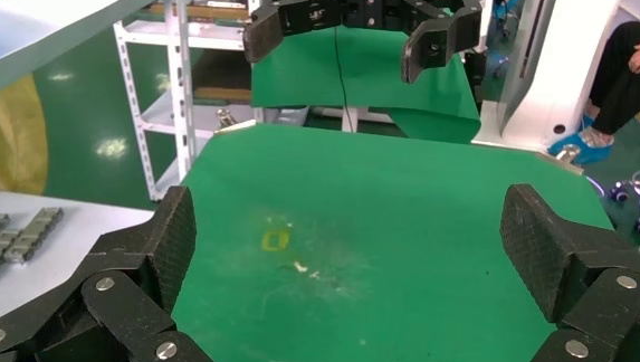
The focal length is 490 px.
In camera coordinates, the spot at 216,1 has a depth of 1470 millimetres.
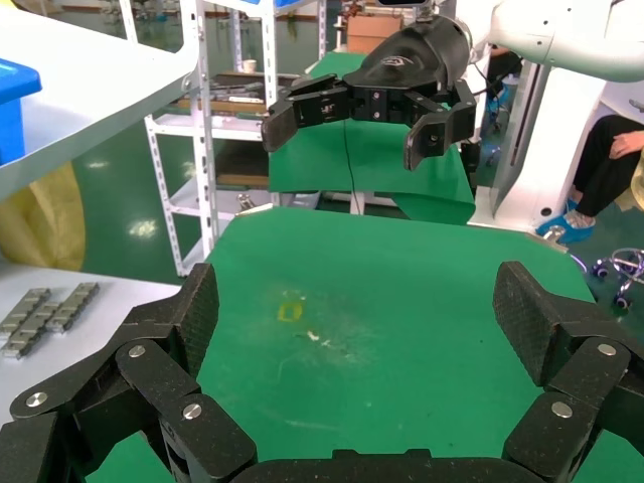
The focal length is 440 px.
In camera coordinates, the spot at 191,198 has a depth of 1633 millimetres.
